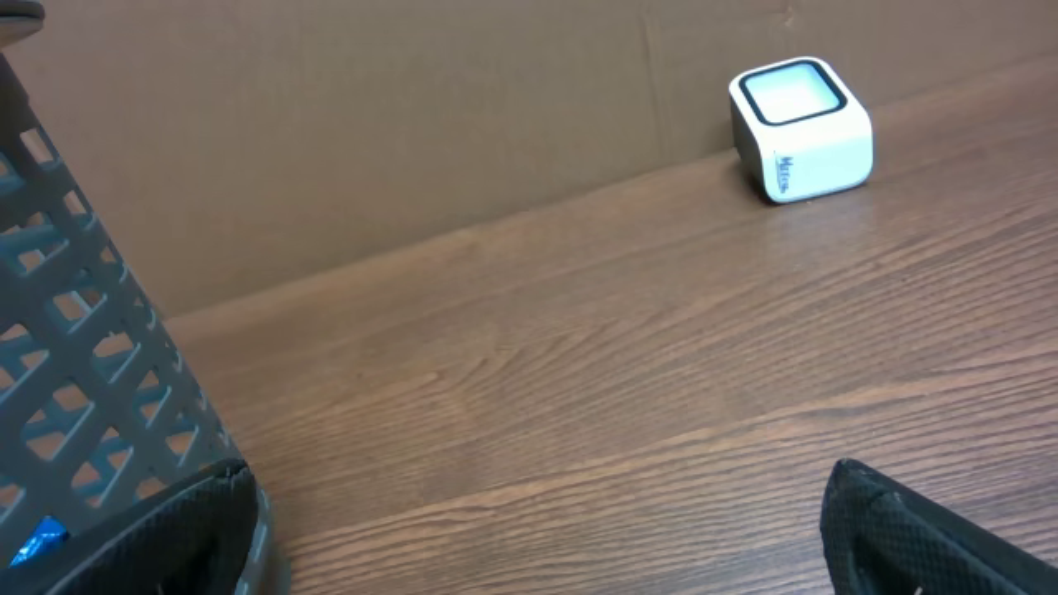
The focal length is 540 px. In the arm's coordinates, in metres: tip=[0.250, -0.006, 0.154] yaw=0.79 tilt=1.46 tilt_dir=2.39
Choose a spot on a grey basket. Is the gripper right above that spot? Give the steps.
Grey basket: pixel (78, 448)
Spot straight below the gripper: below the picture
Error right in the picture ≈ -0.156 m
Error up in the picture ≈ 0.057 m
Picture right, in the arm's axes = (cos(yaw), sin(yaw)) = (cos(0.79), sin(0.79)) = (0.704, 0.710)
Picture up, in the arm's axes = (-sin(yaw), cos(yaw)) = (-0.710, 0.704)
Move = error right × picture right + error up × picture up = -0.156 × (0.704, 0.710) + 0.057 × (-0.710, 0.704) = (-0.150, -0.071) m
New position = tip + move = (0.250, -0.006) + (-0.150, -0.071) = (0.100, -0.077) m
Distance to move = √((-0.150)² + (-0.071)²) = 0.166 m
Lined up (within 0.02 m)? 0.166 ≥ 0.02, so no
